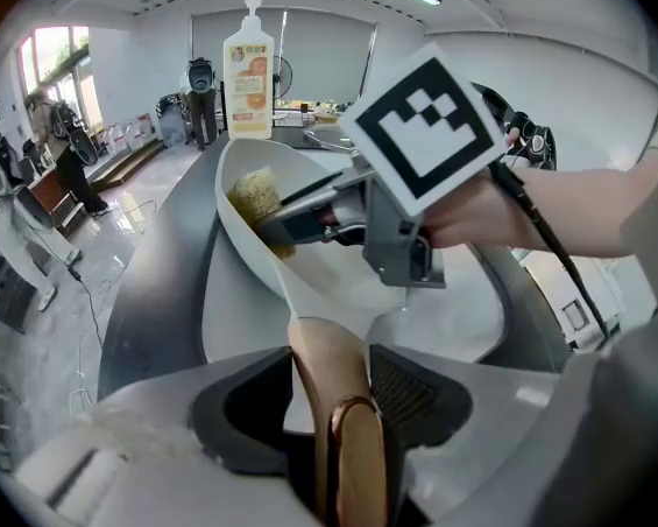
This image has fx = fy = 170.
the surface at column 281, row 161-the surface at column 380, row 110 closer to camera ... surface at column 380, row 110
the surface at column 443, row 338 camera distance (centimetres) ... 14.6
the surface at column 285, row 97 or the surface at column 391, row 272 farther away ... surface at column 285, row 97
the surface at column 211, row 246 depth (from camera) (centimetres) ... 14.4
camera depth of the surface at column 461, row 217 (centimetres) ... 11.0
